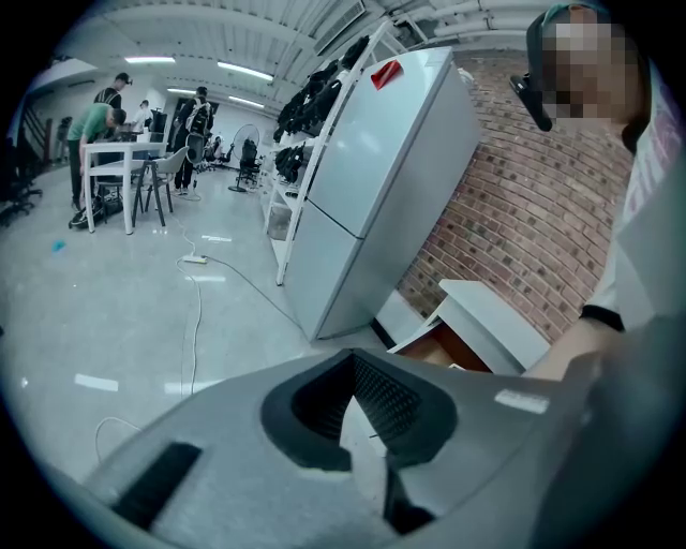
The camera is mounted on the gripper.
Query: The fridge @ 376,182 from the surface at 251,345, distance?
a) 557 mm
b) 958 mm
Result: b)
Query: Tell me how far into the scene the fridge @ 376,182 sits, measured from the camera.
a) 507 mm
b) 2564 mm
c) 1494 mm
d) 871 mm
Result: a)
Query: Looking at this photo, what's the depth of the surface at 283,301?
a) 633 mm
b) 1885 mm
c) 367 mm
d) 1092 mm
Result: d)
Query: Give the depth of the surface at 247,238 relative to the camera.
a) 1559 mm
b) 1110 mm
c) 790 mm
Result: a)
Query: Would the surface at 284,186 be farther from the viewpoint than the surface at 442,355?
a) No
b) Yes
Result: b)
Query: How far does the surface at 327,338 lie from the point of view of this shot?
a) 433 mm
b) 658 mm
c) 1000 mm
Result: c)
